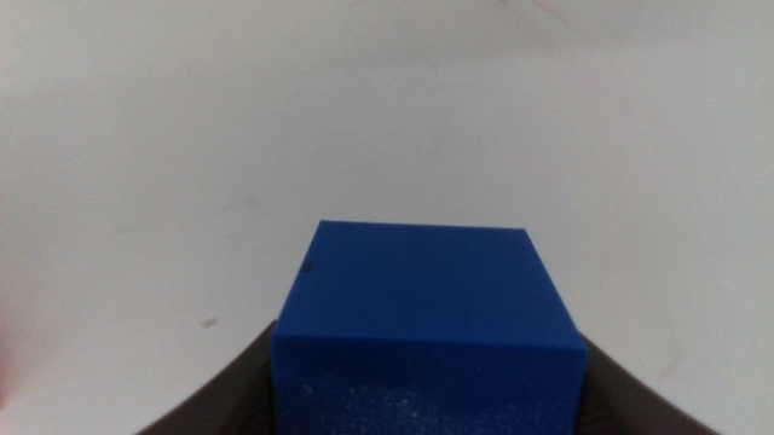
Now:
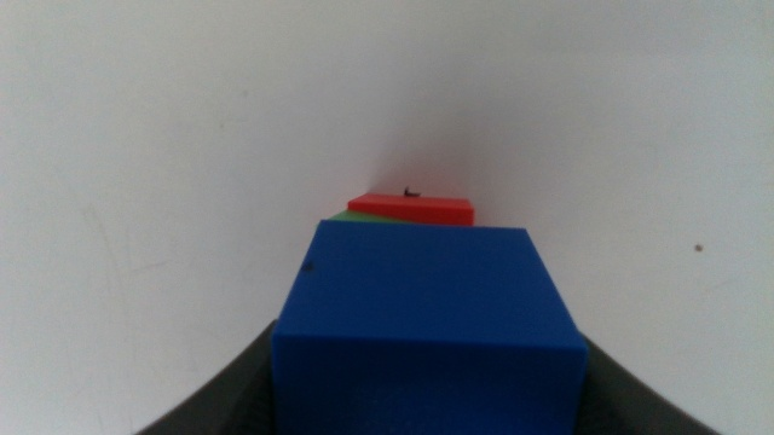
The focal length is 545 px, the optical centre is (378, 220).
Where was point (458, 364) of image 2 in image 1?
moved
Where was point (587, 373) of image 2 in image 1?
on the gripper
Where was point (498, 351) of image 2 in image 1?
on the gripper
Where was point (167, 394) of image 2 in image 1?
out of view
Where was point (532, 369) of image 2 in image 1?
on the gripper
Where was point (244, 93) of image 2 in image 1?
out of view
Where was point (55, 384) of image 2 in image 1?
out of view
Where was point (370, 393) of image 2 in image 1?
moved
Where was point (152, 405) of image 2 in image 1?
out of view
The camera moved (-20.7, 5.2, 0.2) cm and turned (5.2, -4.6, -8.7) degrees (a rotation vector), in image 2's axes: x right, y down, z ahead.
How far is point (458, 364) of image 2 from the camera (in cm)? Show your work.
Match in image 1: it moved, so can't triangulate
Depth by eye: about 9.3 cm
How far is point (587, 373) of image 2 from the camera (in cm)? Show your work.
Match in image 1: it moves with the camera, so can't triangulate
Depth by eye: about 9.2 cm
